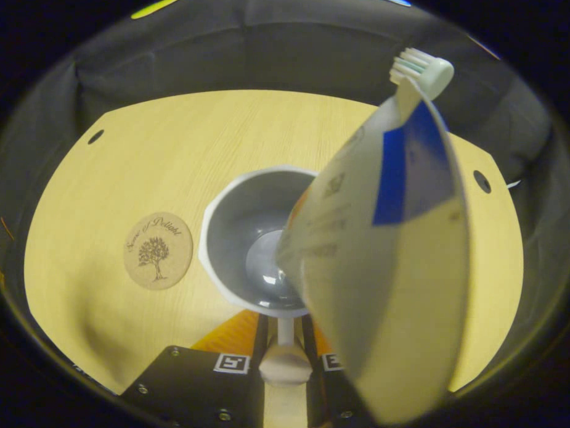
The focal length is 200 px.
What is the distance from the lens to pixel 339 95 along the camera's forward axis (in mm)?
369

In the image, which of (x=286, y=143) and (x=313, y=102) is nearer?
(x=286, y=143)

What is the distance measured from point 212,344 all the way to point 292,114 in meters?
0.330

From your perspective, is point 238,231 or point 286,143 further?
point 286,143

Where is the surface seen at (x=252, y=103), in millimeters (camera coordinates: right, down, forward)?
(-56, -219, 294)

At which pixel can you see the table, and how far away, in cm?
[146, 159], 23.4 cm

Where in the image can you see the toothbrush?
(419, 69)

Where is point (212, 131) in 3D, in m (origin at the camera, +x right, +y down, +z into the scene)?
(-0.107, -0.139, 0.257)

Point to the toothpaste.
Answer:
[387,258]

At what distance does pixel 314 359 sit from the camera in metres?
0.065

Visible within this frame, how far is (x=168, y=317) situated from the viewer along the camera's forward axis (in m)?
0.145

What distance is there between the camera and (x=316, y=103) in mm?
297

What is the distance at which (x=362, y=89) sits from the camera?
0.336 m

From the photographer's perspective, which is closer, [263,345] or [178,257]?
[263,345]

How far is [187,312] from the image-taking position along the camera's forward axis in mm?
150

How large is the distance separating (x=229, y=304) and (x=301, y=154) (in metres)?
0.205

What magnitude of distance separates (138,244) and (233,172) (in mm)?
146

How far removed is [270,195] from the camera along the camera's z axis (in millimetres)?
120

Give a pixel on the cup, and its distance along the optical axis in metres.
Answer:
[249,251], 0.150 metres

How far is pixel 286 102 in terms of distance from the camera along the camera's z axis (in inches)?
11.66

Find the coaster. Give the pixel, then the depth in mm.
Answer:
[158,250], 172 mm

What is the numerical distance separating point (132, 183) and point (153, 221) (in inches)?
3.64
